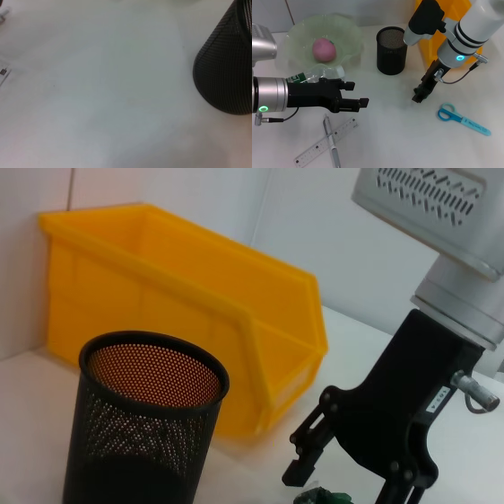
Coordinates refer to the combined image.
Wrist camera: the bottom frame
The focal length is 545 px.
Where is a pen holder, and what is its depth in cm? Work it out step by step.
Pixel: (144, 437)
Edge pixels: (71, 433), (208, 449)
Size in the image = sqrt((208 - 71)^2 + (449 - 433)^2) = 138 px
Actual size: about 7.6 cm
Distance from the camera = focal length * actual size / size in the image = 545 * 7.6 / 138 = 30.0 cm
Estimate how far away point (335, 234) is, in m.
0.79
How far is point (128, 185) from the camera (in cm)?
49.6
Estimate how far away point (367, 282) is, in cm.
79.9
